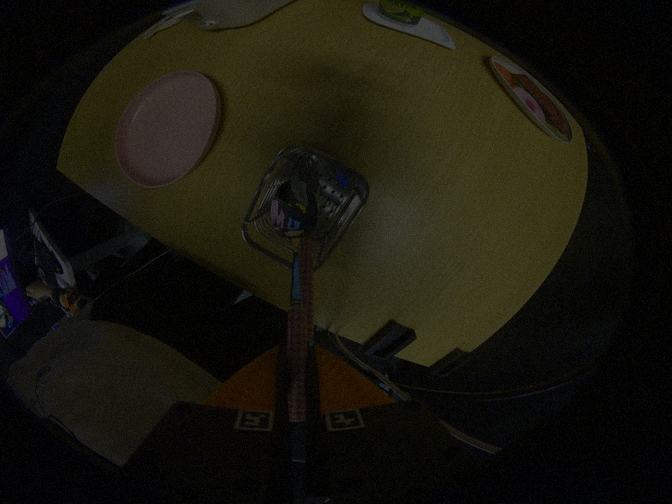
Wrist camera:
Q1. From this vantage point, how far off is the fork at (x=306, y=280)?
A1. About 6 inches

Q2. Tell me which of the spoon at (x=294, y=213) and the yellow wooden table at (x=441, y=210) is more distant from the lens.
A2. The yellow wooden table

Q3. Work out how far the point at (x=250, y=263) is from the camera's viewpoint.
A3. About 12 inches

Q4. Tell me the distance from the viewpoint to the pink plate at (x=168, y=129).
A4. About 8 inches

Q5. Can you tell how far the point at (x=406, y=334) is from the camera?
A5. About 13 inches

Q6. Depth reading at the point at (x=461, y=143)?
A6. About 9 inches

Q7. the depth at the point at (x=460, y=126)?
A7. About 8 inches

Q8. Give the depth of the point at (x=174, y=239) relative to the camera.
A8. About 12 inches

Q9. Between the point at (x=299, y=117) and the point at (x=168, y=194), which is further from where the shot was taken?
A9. The point at (x=168, y=194)

